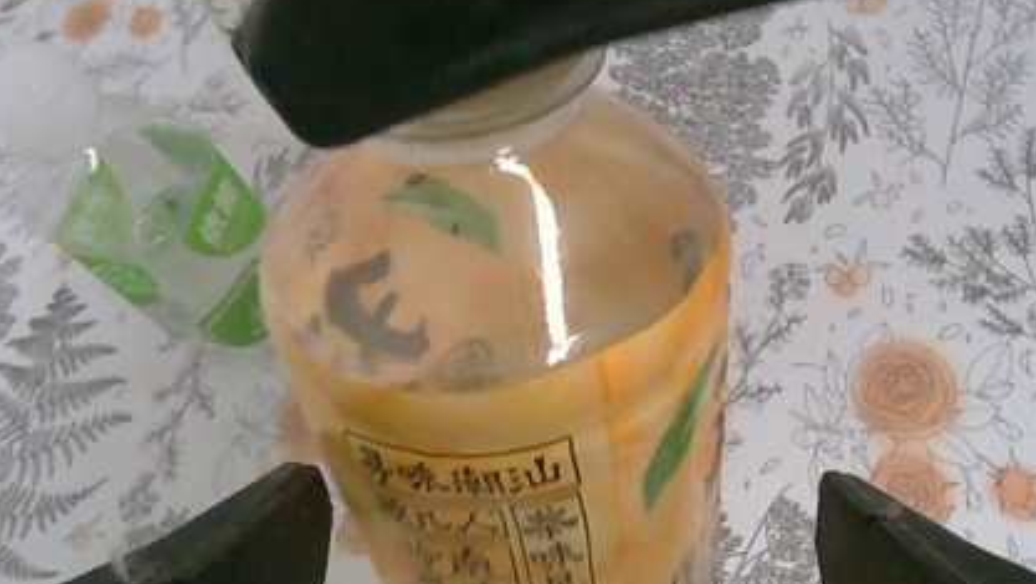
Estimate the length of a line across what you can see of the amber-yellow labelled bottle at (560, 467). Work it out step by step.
Physical span ≈ 5.2 cm
Opposite edges: (371, 542), (722, 404)
Span in pixels = √((722 − 371)² + (542 − 404)²) = 377 px
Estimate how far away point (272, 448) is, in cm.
41.4
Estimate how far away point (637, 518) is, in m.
0.129
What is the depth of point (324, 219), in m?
0.118
